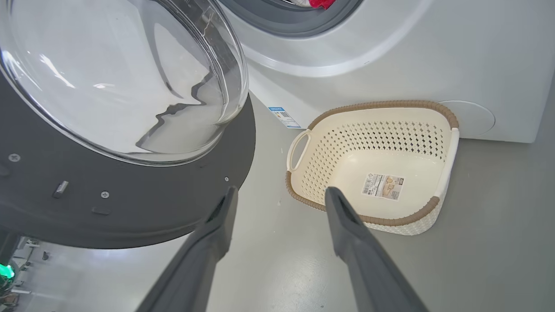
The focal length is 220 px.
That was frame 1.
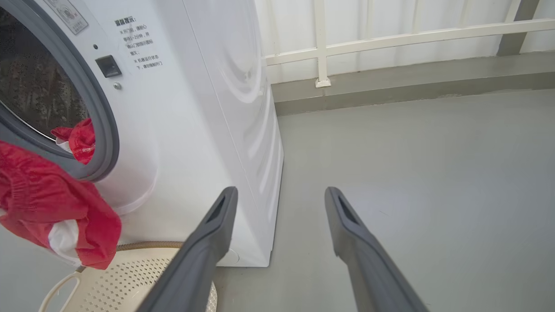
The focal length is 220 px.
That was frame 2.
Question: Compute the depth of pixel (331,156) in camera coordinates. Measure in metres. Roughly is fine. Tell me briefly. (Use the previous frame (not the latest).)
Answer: Its depth is about 0.60 m.

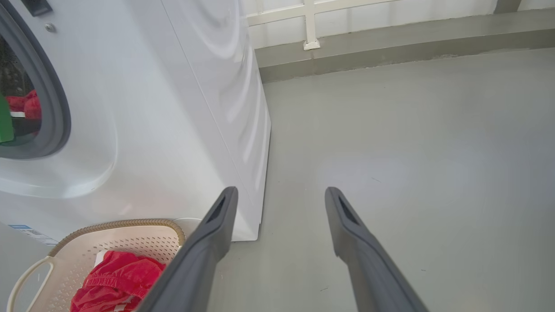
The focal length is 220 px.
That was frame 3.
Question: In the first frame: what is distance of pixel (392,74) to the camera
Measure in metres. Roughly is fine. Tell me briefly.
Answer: 0.39 m, roughly.

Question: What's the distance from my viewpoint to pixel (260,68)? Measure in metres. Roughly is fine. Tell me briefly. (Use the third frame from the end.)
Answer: Roughly 0.55 m from the viewpoint.

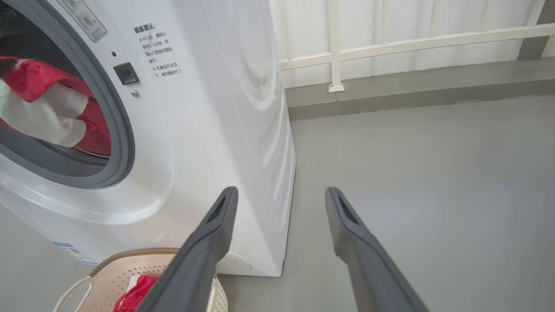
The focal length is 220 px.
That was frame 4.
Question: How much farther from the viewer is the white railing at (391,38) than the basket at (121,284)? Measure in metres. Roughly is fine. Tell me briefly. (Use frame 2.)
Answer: 0.57 m, approximately.

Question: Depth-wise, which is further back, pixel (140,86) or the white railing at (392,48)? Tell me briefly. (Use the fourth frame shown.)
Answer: The white railing at (392,48), it's more distant.

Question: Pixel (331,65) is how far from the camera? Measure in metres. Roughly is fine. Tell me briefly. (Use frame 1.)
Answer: The camera is 0.46 m from pixel (331,65).

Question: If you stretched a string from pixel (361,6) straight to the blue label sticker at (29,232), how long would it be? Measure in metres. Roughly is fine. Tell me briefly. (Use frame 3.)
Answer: 1.47 m or so.

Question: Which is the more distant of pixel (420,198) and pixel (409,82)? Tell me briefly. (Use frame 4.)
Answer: It would be pixel (409,82).

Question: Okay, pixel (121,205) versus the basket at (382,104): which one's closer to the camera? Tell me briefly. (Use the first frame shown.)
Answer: The nearer one is pixel (121,205).

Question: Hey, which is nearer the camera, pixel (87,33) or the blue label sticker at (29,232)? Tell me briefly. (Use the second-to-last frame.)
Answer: Pixel (87,33).

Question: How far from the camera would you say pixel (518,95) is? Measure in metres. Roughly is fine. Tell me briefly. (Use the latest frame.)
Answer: 0.91 m from the camera.

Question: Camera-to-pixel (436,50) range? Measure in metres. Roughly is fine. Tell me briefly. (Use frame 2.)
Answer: Its depth is about 1.16 m.

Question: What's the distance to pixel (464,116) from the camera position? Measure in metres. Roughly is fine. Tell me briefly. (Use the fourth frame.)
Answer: It's 0.89 m away.

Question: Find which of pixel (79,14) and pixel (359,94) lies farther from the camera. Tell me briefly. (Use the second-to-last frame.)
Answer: That would be pixel (359,94).

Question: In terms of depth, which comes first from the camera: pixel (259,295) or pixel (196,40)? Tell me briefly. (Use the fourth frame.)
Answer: Going with pixel (196,40).

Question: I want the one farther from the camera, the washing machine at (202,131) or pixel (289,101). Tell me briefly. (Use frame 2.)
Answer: Pixel (289,101) is farther.

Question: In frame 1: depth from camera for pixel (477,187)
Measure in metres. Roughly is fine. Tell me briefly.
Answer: 0.40 m, roughly.

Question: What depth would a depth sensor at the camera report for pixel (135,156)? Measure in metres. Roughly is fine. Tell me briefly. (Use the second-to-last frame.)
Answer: Looks like 0.30 m.

